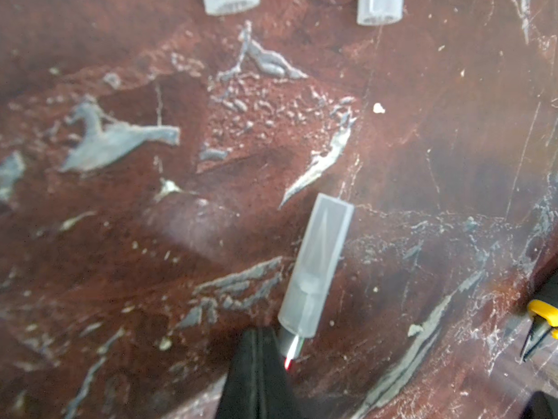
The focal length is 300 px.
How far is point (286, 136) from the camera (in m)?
0.09
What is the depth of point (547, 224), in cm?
19.1
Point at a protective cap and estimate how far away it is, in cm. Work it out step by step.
Pixel: (316, 268)
Opposite edges: (296, 261), (334, 273)
Size in the image = sqrt((334 - 296)**2 + (273 - 261)**2) = 40 px
Physical size ~ 1.3 cm
Distance = focal length * physical size / size in the image = 300 * 1.3 / 40 = 9.8 cm
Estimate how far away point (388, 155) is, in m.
0.11
